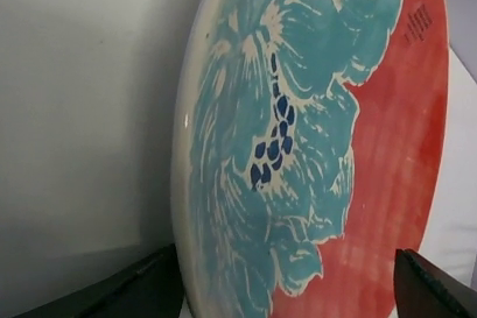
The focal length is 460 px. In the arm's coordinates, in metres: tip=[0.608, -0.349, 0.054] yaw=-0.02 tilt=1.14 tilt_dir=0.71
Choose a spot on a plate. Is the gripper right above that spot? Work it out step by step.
Plate: at (320, 150)
Where the gripper would land: (249, 245)
Error right in the image ≈ 0.050 m
Error up in the image ≈ 0.027 m
Image right, in the arm's axes = (cos(yaw), sin(yaw)) = (cos(-0.02), sin(-0.02)) = (1.000, -0.020)
Image up, in the arm's axes = (-sin(yaw), cos(yaw)) = (0.020, 1.000)
Move = error right × image right + error up × image up = 0.050 × (1.000, -0.020) + 0.027 × (0.020, 1.000) = (0.051, 0.026) m
Goal = tip + move = (0.608, -0.349) + (0.051, 0.026) = (0.659, -0.323) m
Distance to move = √(0.051² + 0.026²) = 0.057 m
Lined up (within 0.02 m)? 0.057 ≥ 0.02, so no
